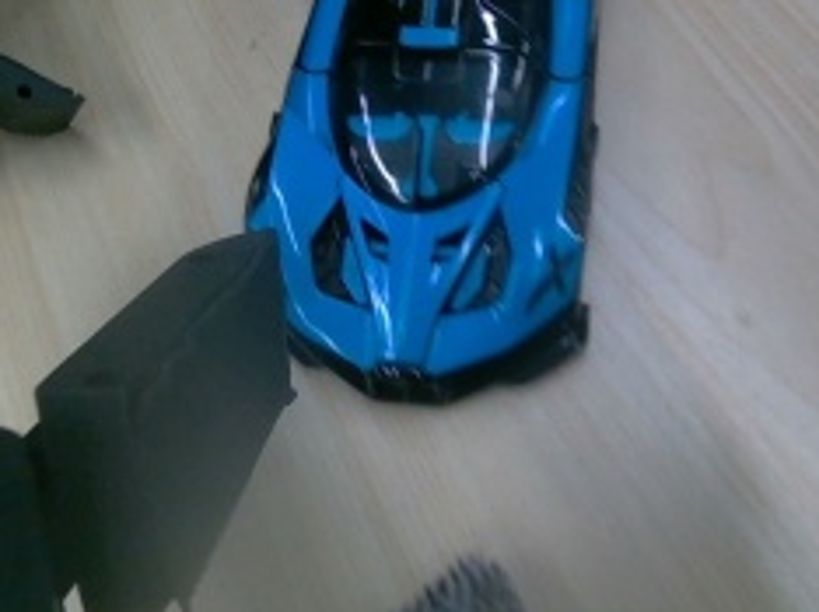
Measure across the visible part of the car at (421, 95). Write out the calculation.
Physical size ≈ 6.4 cm
Edges: (284, 88), (588, 105)
Size in pixels = √((588 - 284)² + (105 - 88)²) = 304 px
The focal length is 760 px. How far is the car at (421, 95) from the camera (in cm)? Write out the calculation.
Distance from the camera = focal length · physical size / size in pixels = 760 · 6.4 / 304 = 16.0 cm
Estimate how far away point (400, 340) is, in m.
0.141
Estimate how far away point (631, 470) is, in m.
0.143
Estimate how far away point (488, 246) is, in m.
0.144
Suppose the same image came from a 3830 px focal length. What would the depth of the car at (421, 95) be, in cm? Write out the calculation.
Distance from the camera = focal length · physical size / size in pixels = 3830 · 6.4 / 304 = 80.6 cm
